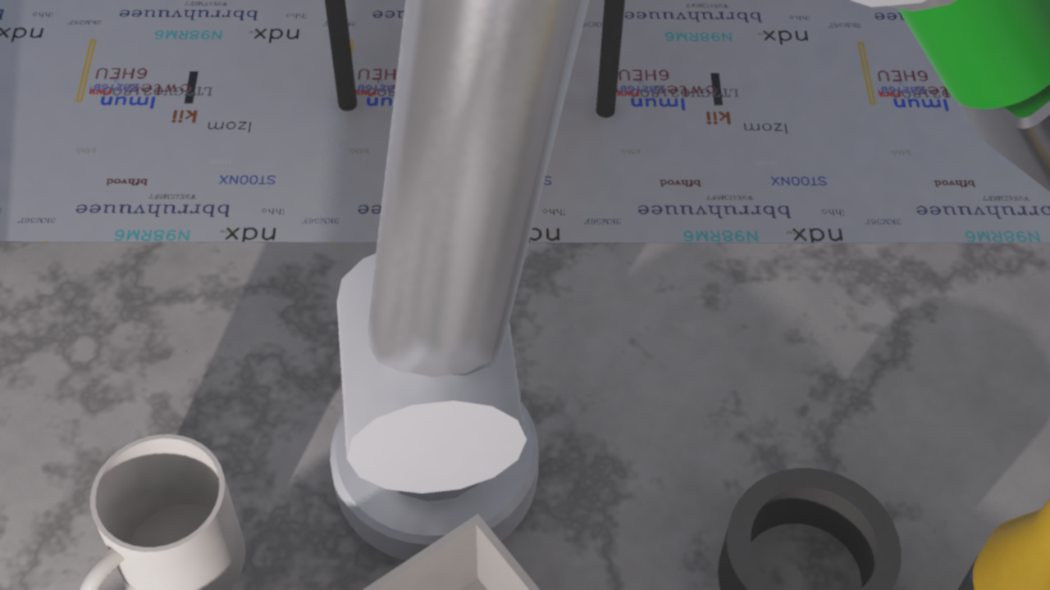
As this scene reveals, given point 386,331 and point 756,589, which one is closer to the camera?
point 386,331

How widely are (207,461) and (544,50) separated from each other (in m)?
0.387

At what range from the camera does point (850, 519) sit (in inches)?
35.58

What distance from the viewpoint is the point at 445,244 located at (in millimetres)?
701

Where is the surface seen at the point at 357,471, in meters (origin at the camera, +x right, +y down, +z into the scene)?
(-0.095, 0.101, 0.829)

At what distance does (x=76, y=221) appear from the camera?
6.609ft

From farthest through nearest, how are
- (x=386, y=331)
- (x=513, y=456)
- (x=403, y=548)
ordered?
(x=403, y=548) > (x=513, y=456) > (x=386, y=331)

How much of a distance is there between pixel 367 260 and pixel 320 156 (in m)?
1.273

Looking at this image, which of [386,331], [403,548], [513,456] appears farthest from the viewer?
[403,548]

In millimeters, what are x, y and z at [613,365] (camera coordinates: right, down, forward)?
(61, 49, 1006)

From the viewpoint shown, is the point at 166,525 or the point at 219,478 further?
the point at 166,525

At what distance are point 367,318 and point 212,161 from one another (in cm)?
132.3

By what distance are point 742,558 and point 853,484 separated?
8.8 cm

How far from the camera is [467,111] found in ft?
2.061

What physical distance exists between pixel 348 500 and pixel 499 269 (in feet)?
0.808

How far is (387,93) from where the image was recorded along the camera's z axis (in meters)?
2.165

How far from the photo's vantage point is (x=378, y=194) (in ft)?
6.726

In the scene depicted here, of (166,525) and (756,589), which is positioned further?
(166,525)

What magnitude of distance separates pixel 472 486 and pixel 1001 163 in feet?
4.674

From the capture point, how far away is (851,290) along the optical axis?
1.047m

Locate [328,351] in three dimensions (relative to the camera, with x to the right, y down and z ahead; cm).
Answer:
(-13.6, 3.9, 101.0)

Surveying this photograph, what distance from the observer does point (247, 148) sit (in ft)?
6.881

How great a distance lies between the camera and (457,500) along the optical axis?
904mm
